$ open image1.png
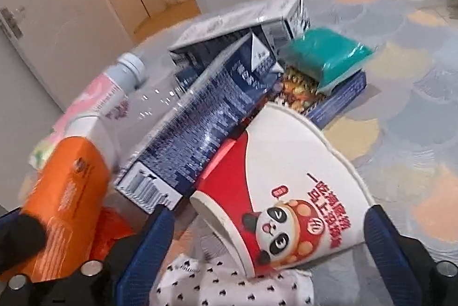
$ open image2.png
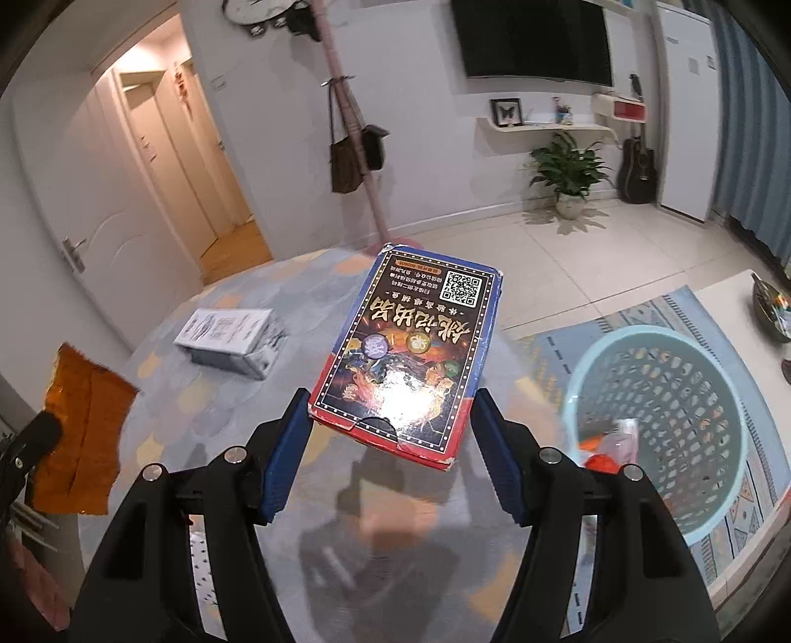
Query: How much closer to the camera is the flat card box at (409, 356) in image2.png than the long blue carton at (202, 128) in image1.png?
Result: 0.052 metres.
